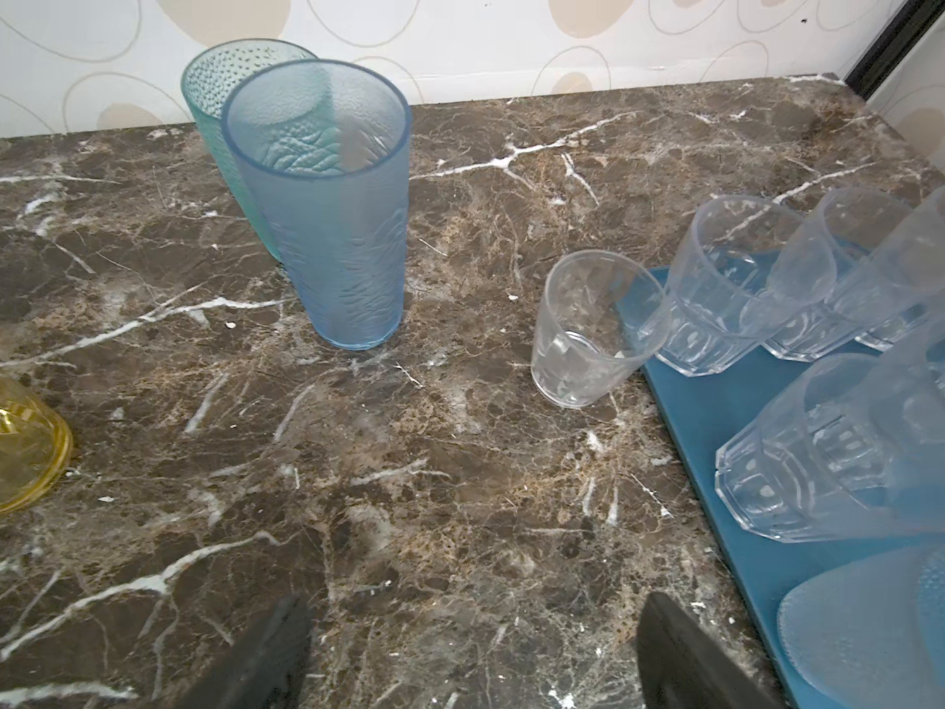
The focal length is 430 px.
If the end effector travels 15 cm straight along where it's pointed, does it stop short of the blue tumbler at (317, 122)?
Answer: yes
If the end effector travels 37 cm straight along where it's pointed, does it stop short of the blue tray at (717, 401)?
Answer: no
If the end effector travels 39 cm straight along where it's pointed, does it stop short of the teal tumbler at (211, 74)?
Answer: no
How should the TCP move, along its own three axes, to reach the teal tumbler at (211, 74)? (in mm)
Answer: 152 to the left, 124 up, 237 forward
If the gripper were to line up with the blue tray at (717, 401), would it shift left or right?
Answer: right
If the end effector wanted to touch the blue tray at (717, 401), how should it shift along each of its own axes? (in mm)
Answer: 178 to the right, 66 down, 204 forward
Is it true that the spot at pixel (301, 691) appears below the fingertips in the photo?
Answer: yes
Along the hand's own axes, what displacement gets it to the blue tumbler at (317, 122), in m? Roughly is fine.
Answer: 0.08 to the left, 0.10 up, 0.21 forward
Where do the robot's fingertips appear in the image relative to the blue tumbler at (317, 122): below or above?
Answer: below
